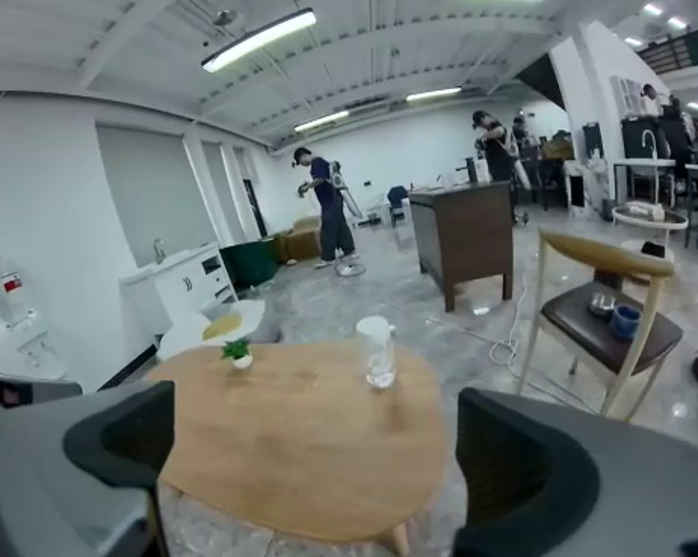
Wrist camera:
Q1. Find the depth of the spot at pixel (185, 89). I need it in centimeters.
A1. 194.4

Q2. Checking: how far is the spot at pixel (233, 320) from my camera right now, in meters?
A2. 1.520

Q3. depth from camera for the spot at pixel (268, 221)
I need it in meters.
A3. 4.794

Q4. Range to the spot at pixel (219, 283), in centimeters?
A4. 225.6

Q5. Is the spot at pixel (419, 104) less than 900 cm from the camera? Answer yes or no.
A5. Yes

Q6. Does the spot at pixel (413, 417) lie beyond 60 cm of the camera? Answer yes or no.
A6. No

